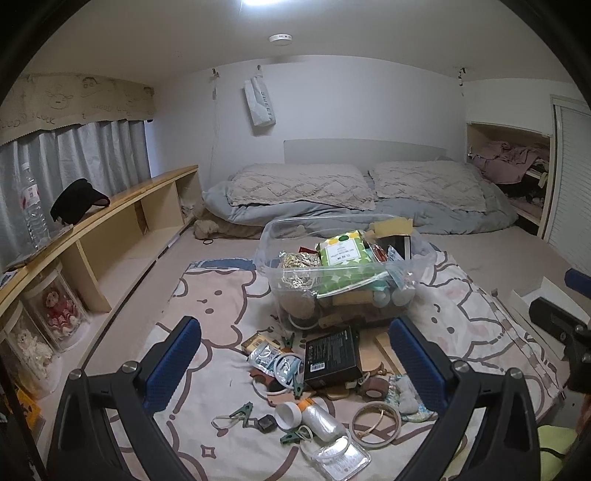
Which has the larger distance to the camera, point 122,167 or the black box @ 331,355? I'd go with point 122,167.
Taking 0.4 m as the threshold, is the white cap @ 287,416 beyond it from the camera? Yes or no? No.
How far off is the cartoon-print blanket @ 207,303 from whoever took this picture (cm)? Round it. 58 cm, roughly.
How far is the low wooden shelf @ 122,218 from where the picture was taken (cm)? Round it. Depth: 81 cm.
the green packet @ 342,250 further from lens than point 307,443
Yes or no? Yes.
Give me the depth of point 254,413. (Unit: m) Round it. Somewhere near 0.32 m.
